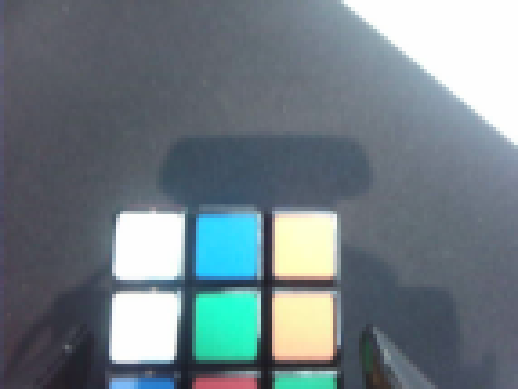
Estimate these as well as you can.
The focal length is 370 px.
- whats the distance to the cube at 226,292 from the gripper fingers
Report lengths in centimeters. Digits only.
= 1.5
